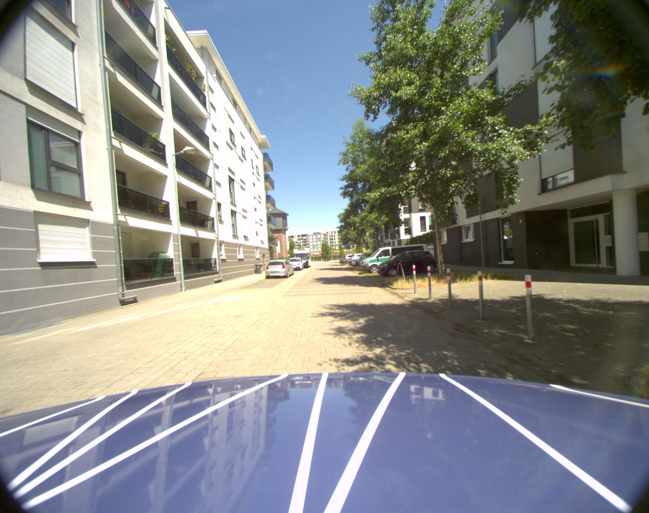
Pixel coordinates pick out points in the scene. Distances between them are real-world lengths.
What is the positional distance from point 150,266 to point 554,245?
19653 millimetres

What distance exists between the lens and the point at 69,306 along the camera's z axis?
6684mm

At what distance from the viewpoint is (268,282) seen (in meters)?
15.6

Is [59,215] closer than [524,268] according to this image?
Yes

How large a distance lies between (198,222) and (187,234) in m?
3.66

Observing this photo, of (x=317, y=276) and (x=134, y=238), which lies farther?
(x=317, y=276)

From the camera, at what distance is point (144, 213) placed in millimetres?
9830

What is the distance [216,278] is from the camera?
15615 mm

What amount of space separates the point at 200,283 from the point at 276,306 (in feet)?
27.2

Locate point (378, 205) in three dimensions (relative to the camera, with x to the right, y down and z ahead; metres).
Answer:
(2.39, -2.38, 10.24)

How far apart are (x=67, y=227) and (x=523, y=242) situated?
61.9 feet

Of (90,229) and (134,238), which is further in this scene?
(134,238)

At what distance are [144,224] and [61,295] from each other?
406 cm

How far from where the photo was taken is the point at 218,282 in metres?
16.0

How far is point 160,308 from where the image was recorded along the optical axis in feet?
27.5

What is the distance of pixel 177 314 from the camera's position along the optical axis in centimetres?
719

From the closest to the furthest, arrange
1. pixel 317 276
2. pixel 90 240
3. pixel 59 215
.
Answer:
pixel 59 215 → pixel 90 240 → pixel 317 276

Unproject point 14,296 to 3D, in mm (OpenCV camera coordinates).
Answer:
(-7558, 907, 5533)

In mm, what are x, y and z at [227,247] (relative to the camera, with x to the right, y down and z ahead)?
(-7652, -902, 17756)

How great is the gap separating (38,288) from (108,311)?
2.11m

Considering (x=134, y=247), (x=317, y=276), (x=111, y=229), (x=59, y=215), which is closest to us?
(x=59, y=215)

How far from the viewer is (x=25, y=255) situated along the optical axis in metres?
5.79

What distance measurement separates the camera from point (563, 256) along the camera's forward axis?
38.8 ft
